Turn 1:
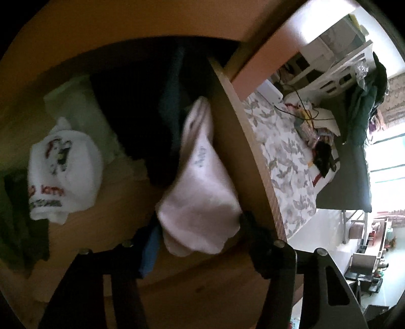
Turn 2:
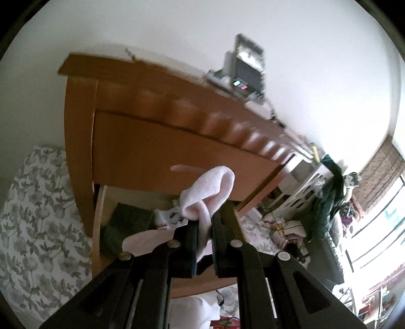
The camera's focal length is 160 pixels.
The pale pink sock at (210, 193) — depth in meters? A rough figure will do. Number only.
0.11
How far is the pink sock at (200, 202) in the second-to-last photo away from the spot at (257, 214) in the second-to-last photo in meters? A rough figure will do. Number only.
0.06
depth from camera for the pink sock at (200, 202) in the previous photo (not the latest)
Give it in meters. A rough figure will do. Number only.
0.10
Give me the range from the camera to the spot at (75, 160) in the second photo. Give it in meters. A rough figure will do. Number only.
0.19
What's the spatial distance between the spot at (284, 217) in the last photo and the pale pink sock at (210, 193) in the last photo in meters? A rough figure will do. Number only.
1.03
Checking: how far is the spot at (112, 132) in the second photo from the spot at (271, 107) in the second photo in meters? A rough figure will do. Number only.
0.69
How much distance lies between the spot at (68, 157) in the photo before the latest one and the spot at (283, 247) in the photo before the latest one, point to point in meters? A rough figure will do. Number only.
0.17
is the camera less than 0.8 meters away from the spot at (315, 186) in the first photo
Yep.
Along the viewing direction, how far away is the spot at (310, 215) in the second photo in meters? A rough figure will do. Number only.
0.84
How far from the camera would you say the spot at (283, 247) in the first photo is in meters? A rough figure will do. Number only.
0.07
